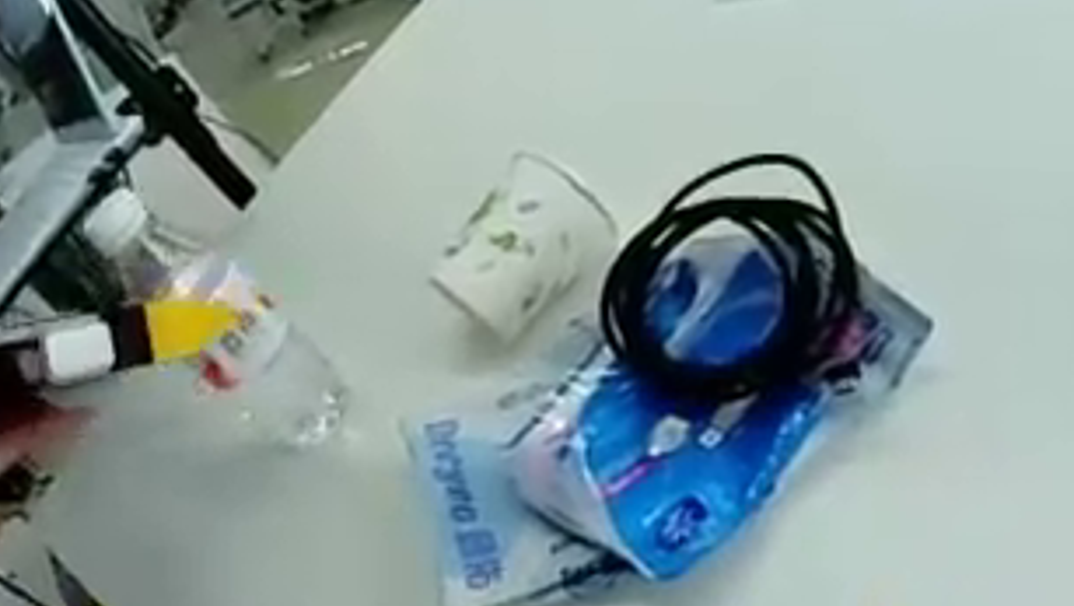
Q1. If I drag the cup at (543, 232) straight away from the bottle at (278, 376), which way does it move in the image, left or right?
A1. right

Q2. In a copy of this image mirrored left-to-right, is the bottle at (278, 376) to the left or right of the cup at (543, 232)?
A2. right

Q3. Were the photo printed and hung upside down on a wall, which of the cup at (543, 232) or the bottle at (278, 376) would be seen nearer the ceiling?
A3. the bottle

